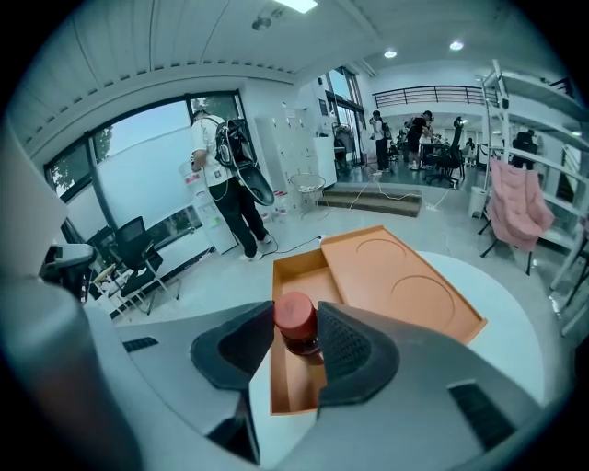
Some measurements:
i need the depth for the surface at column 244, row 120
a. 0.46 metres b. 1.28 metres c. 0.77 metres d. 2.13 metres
d. 2.13 metres

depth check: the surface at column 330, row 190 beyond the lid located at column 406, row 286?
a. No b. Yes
b. Yes

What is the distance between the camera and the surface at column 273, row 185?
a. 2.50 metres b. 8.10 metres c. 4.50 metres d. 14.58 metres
a. 2.50 metres

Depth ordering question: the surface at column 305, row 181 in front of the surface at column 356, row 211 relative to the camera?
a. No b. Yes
a. No

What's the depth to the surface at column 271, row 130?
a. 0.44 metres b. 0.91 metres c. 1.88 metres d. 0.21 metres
c. 1.88 metres

